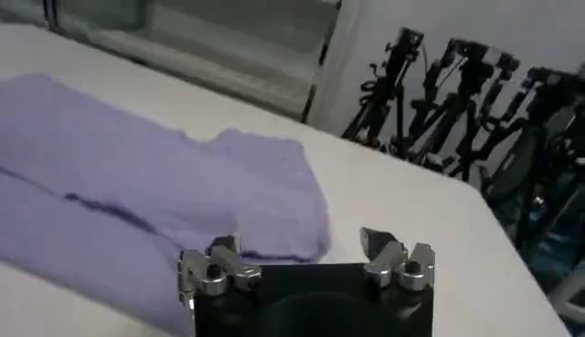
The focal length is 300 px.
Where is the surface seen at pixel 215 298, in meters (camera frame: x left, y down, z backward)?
(0.035, 0.053, -0.130)

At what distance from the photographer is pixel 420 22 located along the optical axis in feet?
4.420

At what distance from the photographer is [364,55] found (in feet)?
4.650

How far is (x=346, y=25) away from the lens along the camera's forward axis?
1.271 metres

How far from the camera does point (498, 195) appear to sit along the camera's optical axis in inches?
43.86

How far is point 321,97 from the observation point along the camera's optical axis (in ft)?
4.674

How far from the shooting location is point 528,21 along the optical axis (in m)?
1.300

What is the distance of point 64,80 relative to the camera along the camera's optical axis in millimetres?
565

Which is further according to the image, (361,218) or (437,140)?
(437,140)

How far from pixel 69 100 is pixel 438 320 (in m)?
0.620

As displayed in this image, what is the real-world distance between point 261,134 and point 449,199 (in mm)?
384

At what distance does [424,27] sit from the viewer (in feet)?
4.445

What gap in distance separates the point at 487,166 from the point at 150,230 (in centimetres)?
145.8

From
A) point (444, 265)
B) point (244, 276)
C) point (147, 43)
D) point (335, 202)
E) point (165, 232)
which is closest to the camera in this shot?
point (244, 276)

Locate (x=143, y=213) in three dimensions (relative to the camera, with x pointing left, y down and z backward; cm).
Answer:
(16.4, 4.2, -32.3)

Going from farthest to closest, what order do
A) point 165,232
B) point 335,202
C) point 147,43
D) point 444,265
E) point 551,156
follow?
1. point 147,43
2. point 551,156
3. point 335,202
4. point 444,265
5. point 165,232

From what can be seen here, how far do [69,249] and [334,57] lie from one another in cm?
125.1

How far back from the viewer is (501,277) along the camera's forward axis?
1.348 feet

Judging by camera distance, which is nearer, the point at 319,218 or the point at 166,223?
the point at 166,223

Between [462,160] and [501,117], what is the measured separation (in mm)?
236

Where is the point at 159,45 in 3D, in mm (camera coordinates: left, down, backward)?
(566, -532, -1244)

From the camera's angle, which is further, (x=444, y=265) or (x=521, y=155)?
(x=521, y=155)

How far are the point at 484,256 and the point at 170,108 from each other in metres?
0.595
